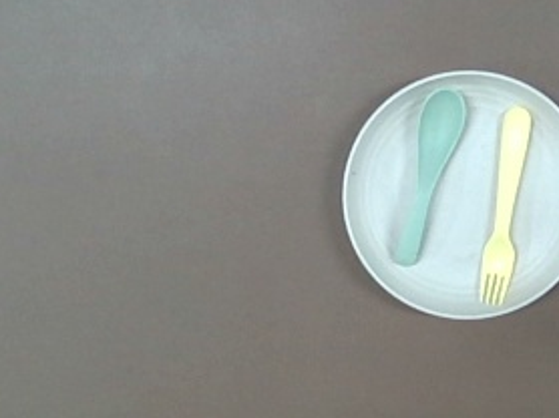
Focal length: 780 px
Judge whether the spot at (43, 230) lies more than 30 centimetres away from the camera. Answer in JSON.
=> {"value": true}
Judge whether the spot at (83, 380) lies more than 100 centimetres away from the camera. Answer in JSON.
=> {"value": false}
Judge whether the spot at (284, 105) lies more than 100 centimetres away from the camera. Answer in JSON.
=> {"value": false}
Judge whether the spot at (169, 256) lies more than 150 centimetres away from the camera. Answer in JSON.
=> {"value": false}
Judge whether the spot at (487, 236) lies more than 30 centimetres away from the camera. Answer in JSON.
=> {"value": true}
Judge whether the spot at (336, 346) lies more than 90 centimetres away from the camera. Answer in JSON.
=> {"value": false}
